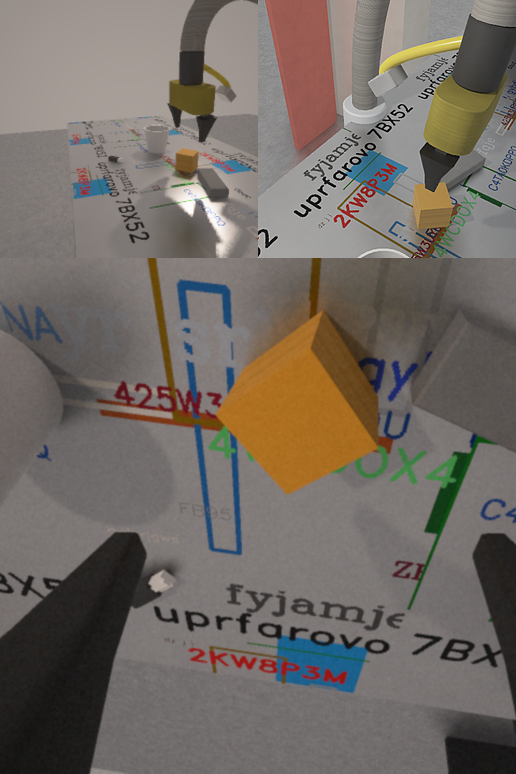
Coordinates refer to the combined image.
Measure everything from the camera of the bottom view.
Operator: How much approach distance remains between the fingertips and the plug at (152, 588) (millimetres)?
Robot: 88mm.
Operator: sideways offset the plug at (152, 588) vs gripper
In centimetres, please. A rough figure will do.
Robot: 11cm left.
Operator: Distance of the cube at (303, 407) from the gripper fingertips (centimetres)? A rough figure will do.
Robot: 6cm.
